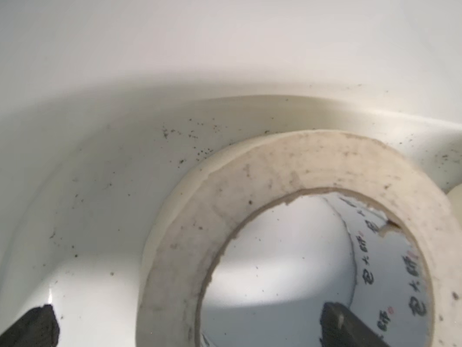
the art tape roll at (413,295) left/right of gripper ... right
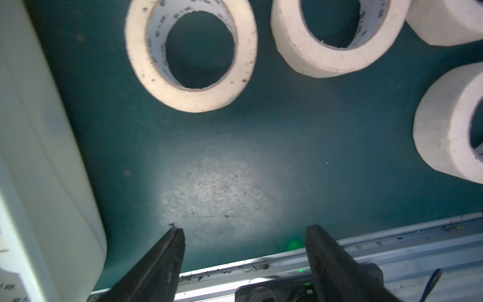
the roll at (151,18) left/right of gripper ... left
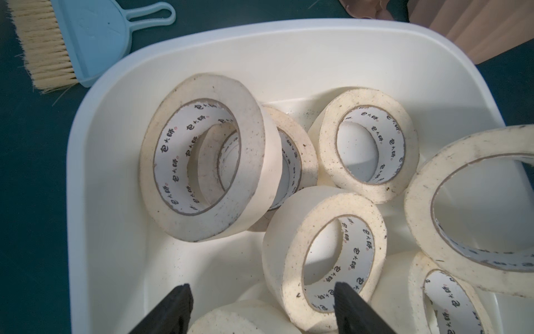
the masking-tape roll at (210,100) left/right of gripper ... left
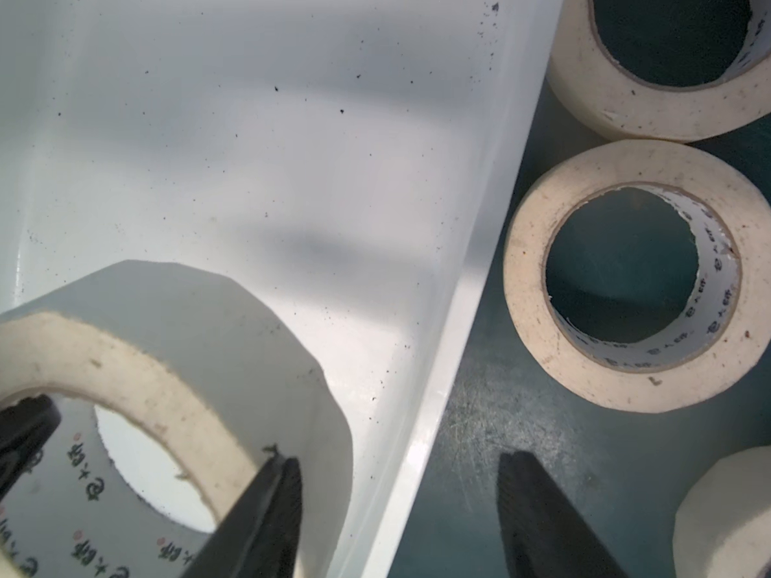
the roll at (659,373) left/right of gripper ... right
